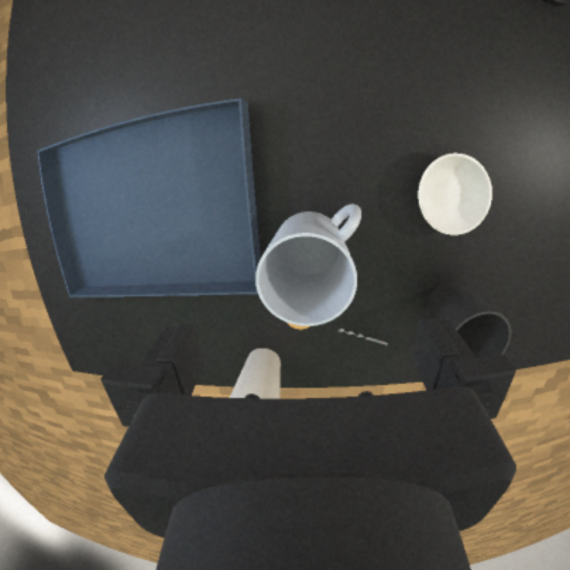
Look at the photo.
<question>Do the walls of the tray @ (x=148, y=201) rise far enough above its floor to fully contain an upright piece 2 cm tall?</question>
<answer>Yes.</answer>
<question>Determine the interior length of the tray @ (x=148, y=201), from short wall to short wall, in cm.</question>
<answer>Around 28 cm.</answer>
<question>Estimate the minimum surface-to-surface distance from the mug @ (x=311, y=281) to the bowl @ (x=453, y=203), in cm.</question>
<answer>Around 7 cm.</answer>
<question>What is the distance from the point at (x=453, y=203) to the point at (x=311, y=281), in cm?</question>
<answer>Around 19 cm.</answer>
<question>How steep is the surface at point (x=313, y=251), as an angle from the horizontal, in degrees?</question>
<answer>Around 0 deg.</answer>
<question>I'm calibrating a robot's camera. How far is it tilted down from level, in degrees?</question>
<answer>Around 65 deg.</answer>
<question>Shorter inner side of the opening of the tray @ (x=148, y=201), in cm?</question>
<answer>Around 20 cm.</answer>
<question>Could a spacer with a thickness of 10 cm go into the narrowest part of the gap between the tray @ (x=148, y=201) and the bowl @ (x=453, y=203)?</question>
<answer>Yes.</answer>
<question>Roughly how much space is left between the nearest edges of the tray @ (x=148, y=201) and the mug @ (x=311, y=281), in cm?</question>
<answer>Around 2 cm.</answer>
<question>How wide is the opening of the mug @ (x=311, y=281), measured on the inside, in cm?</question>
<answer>Around 8 cm.</answer>
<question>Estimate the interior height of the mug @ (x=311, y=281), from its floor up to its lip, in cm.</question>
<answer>Around 10 cm.</answer>
